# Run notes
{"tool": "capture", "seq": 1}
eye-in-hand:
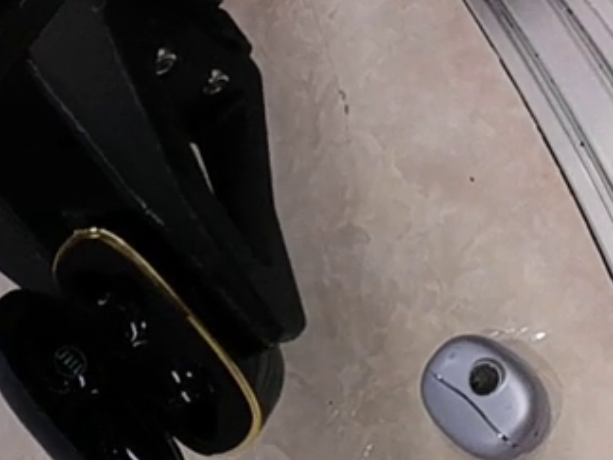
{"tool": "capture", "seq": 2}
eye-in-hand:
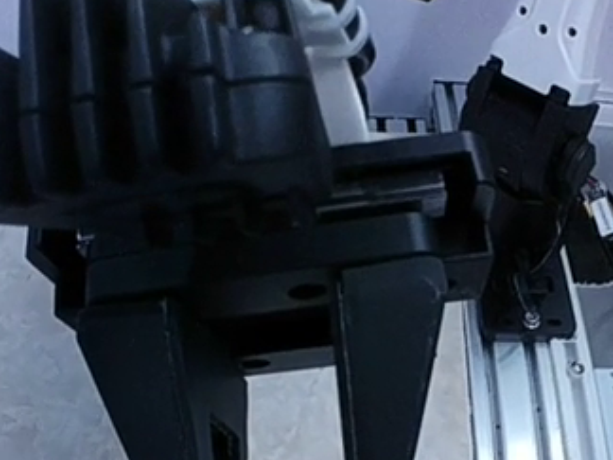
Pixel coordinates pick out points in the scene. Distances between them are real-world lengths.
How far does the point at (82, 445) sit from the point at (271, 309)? 31.8 centimeters
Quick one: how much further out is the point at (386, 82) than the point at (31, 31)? 62.3 centimeters
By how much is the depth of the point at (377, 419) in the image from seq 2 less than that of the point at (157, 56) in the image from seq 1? 2.1 centimeters
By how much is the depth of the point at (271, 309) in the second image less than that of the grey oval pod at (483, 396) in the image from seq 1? 14.2 centimeters
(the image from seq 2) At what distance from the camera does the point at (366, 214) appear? 13.1 centimeters
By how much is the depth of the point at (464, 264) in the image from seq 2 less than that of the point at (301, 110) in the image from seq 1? 29.7 centimeters
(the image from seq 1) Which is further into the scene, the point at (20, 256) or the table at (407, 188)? the table at (407, 188)
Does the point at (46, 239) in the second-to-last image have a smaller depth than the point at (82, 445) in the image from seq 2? yes
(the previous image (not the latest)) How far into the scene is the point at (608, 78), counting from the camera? 31.1 centimeters
